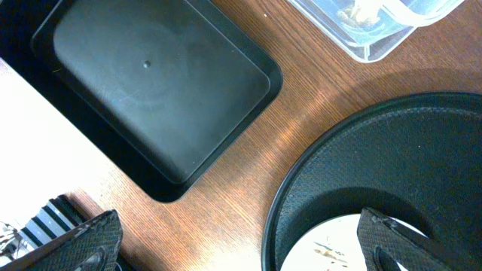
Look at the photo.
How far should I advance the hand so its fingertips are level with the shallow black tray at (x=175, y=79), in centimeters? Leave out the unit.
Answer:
20.9
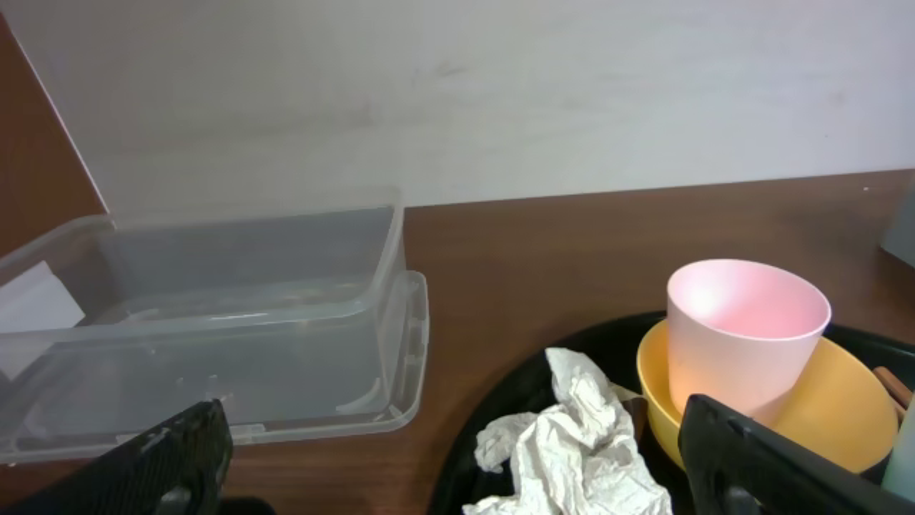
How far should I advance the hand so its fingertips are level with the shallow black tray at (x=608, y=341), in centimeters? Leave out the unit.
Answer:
21.1
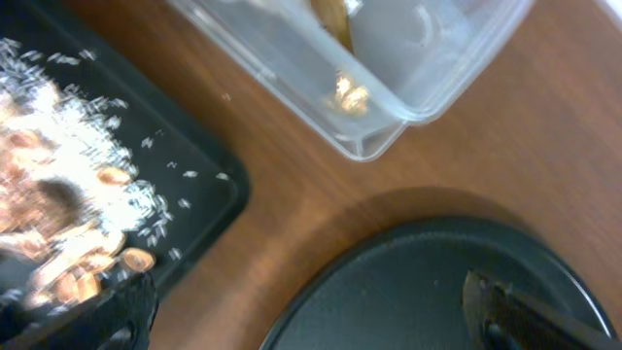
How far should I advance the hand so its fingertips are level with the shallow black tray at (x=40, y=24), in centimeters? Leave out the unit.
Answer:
17.7
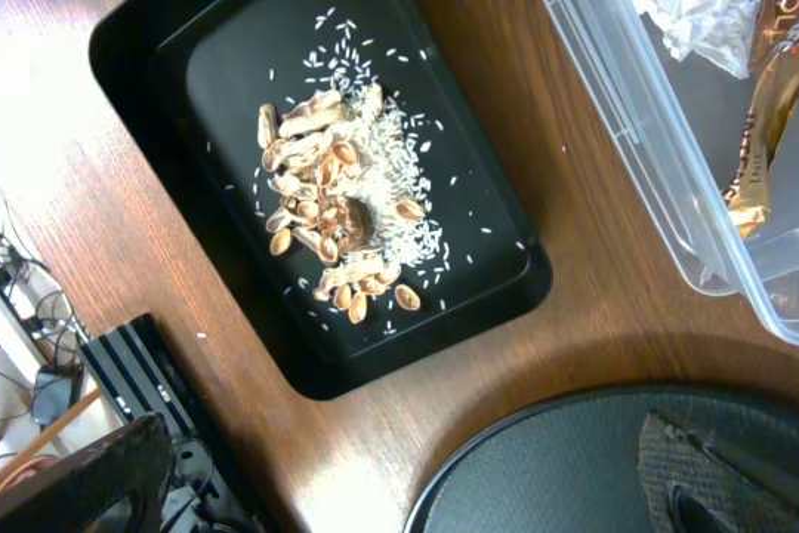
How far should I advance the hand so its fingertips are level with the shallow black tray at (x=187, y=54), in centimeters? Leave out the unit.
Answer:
27.1
